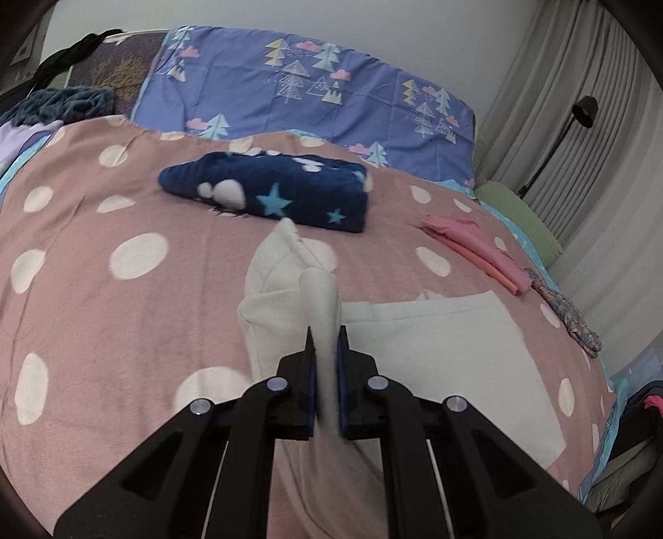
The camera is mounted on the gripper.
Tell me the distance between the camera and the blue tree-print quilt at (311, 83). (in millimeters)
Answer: I'd estimate 763 millimetres.
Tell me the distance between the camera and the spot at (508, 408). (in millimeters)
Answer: I'd estimate 216 millimetres.
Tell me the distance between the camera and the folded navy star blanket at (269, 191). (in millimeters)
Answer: I'd estimate 370 millimetres.
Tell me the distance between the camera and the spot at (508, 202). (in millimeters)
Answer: I'd estimate 1010 millimetres.
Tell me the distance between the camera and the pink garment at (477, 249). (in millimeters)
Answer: I'd estimate 466 millimetres.
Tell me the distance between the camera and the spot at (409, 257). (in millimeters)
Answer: I'd estimate 362 millimetres.
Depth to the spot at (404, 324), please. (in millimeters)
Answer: Roughly 270 millimetres from the viewpoint.
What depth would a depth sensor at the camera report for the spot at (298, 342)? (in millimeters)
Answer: The depth is 133 millimetres.
